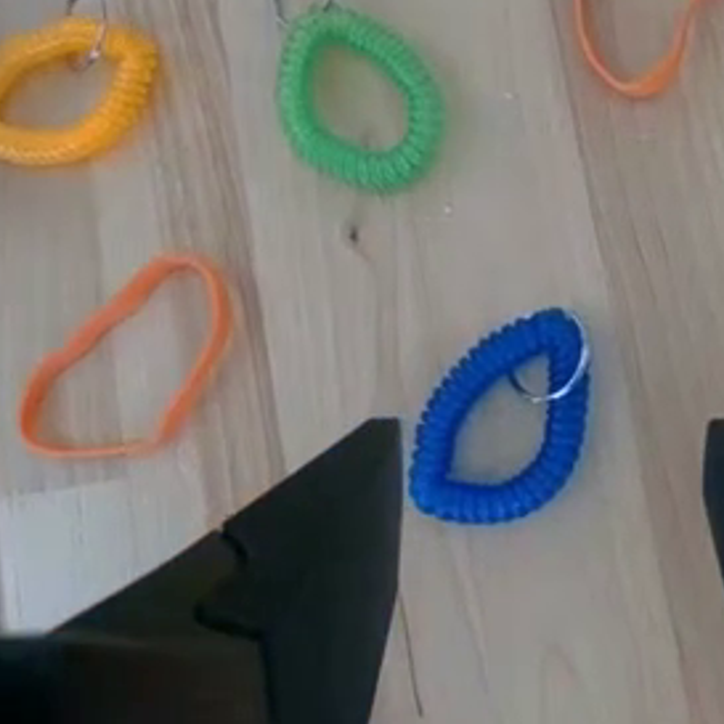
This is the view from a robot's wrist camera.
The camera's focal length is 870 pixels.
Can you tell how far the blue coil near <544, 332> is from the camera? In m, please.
0.218
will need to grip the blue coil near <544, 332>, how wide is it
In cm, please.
4.0
